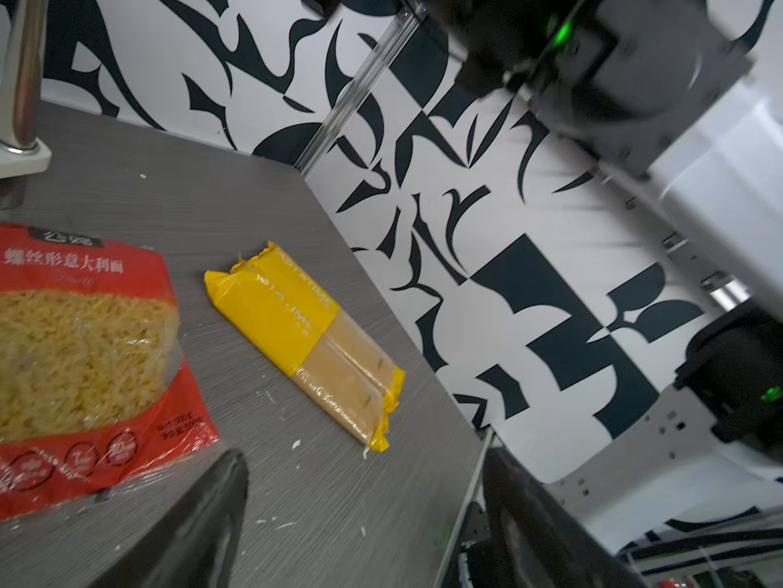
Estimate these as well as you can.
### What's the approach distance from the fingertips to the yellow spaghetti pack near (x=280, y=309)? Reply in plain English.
Approximately 31.5 centimetres.

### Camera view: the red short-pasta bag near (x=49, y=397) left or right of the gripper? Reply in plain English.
Pretty sure it's left.

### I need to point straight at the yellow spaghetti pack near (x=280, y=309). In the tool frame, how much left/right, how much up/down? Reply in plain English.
Go 10.5 centimetres left and 14.0 centimetres down.

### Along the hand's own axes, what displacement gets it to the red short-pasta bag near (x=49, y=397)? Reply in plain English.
Shift 21.1 centimetres left, 7.7 centimetres down and 10.4 centimetres forward.

